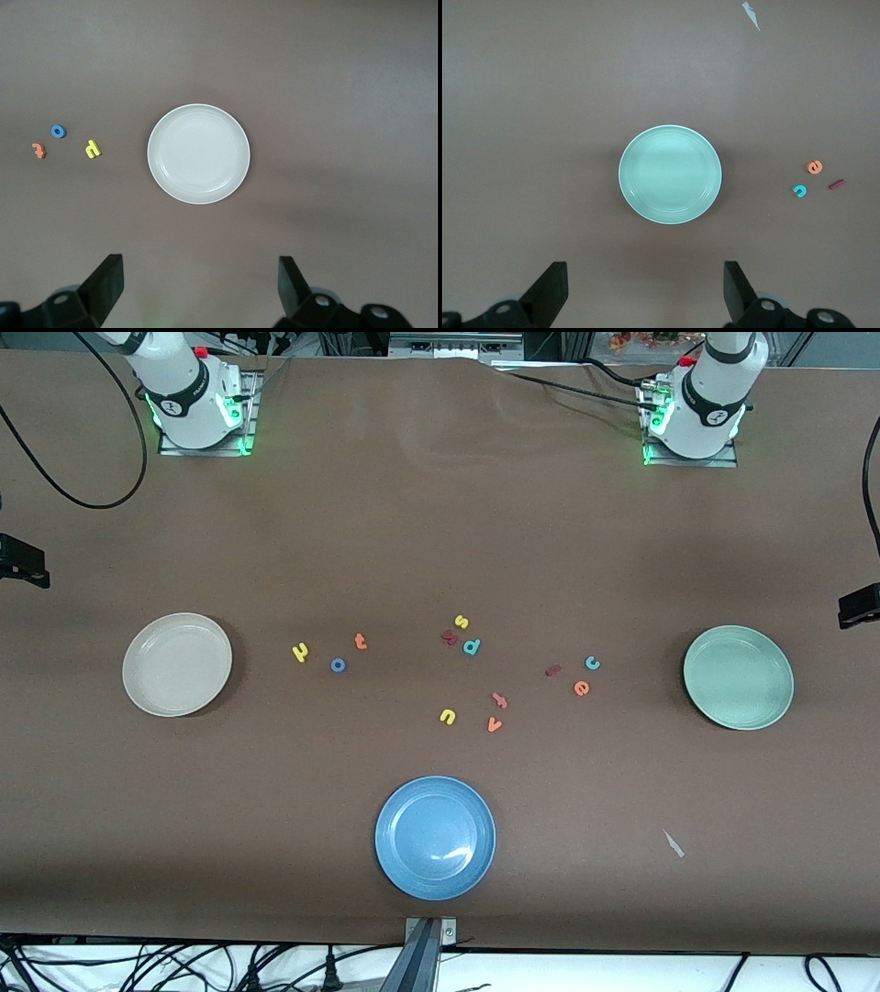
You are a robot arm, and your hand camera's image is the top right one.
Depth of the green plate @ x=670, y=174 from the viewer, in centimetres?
about 52.9 centimetres
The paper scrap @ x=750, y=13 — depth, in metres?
about 0.458 metres
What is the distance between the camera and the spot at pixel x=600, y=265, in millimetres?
about 590 millimetres
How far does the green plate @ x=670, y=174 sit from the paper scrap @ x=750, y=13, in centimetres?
about 32.3 centimetres
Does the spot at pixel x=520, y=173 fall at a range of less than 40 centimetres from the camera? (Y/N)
N
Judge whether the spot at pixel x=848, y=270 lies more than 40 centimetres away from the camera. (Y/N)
Y
